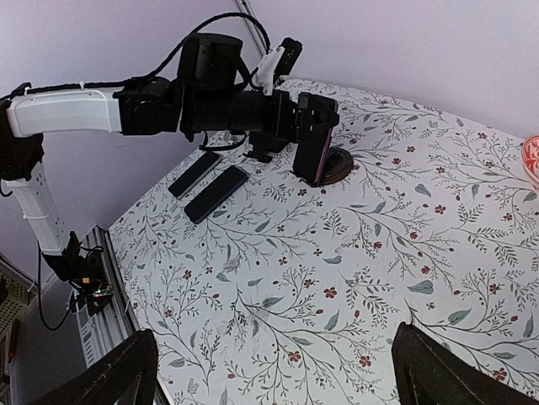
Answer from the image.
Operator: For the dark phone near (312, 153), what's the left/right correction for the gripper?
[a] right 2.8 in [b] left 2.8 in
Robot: [a]
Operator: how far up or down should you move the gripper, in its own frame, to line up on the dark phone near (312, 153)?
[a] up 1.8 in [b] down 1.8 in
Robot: [b]
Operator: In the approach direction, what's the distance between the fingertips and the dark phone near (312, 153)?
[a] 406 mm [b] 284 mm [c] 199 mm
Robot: [a]
